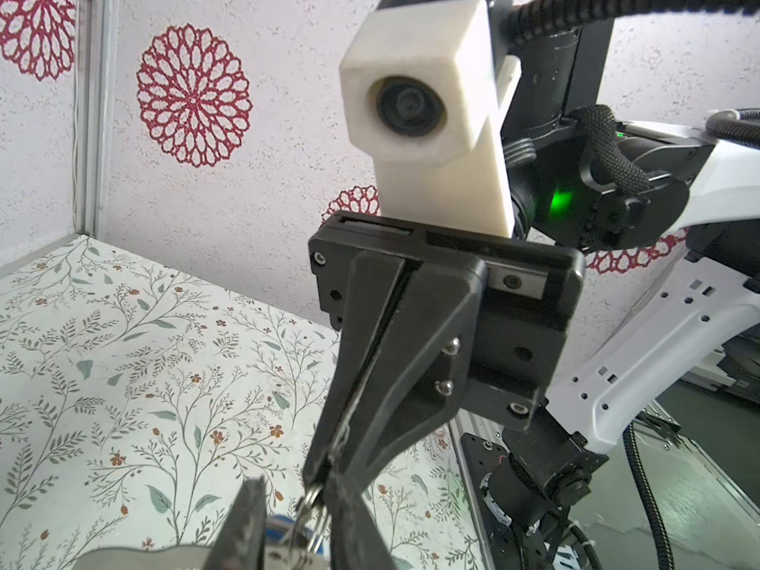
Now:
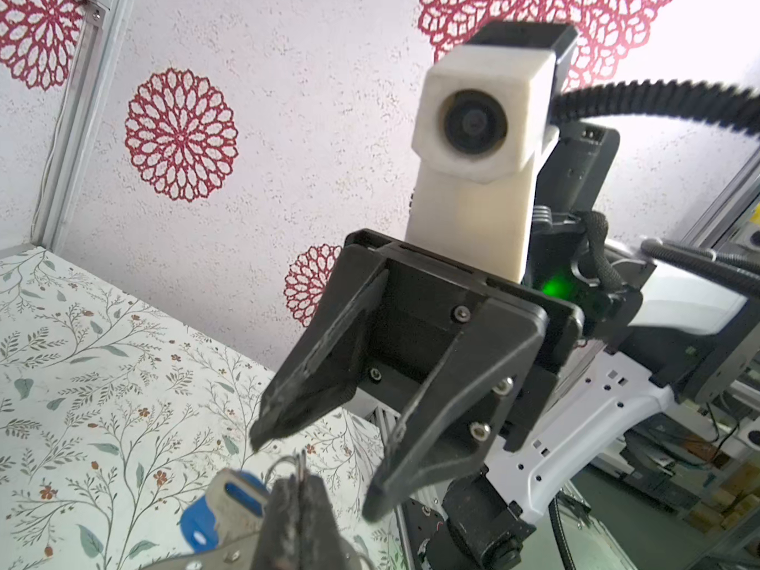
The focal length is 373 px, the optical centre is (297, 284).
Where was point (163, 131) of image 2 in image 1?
[174, 96]
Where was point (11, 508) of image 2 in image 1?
[87, 475]
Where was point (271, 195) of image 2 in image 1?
[292, 144]
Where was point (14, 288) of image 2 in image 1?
[65, 278]
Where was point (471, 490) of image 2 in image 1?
[531, 423]
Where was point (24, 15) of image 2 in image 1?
[17, 4]
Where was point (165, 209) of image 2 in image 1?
[190, 177]
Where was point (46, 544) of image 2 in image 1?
[122, 504]
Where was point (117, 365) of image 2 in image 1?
[166, 337]
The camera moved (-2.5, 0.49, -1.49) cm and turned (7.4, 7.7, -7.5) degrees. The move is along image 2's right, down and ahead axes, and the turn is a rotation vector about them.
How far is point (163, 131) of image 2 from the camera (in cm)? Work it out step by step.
In image 1: (174, 96)
Lens distortion: small, but non-square pixels can throw off triangulation
Depth ≈ 66.9 cm
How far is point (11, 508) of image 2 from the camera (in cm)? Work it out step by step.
In image 1: (87, 475)
Lens distortion: small, but non-square pixels can throw off triangulation
Depth ≈ 32.3 cm
